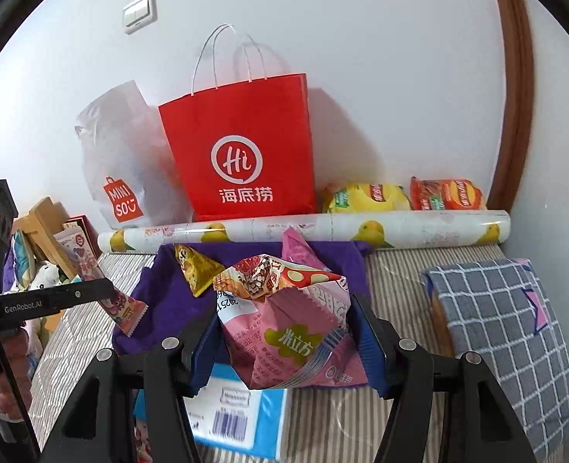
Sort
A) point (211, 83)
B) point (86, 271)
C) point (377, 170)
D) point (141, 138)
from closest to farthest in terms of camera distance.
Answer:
point (86, 271) → point (141, 138) → point (211, 83) → point (377, 170)

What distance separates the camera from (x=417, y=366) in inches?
2.31

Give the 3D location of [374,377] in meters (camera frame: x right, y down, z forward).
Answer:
(0.031, 0.051, 0.068)

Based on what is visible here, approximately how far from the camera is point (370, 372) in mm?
74

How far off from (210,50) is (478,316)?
60.5 centimetres

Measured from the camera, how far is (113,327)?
304 millimetres

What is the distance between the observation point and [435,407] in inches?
6.64

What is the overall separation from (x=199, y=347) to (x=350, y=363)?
0.218 ft

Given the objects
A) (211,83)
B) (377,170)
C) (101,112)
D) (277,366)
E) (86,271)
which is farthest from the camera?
(377,170)

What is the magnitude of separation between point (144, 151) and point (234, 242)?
235mm

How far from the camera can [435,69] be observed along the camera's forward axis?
12.16 inches

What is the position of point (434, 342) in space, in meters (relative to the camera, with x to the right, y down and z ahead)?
(0.190, 0.140, 0.234)

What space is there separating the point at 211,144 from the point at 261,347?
0.33 meters

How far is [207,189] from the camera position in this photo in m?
0.40

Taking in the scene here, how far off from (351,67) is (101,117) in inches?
17.44

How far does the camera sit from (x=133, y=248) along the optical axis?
0.42 metres

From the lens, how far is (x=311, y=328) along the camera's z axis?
0.08 meters

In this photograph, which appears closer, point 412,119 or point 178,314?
point 178,314

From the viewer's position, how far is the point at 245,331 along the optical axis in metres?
0.09

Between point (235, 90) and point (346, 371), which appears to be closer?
point (346, 371)

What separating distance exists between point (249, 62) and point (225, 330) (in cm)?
44.1

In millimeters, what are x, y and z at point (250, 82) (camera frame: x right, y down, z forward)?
(-48, -205, 279)

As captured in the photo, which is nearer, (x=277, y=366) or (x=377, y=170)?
(x=277, y=366)
